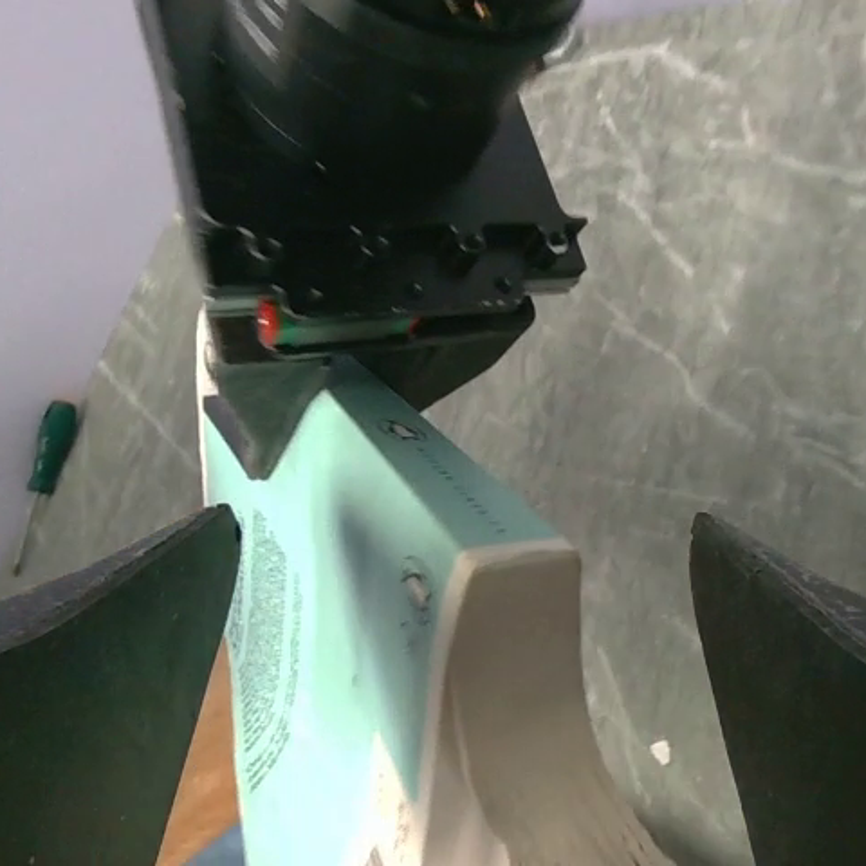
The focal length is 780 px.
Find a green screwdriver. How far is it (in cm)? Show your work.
Pixel: (58, 424)
Opposite edges: (10, 571), (67, 402)
Apparent span = √((67 − 10)² + (571 − 402)²) = 178 px
Physical span ≈ 15.8 cm
Distance = focal length × physical span ÷ apparent span = 780 × 15.8 ÷ 178 = 69.2 cm
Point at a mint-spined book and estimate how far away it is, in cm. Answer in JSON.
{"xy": [419, 758], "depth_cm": 12.9}
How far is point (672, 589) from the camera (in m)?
0.367
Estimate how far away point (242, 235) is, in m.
0.135
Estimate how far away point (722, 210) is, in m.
0.429
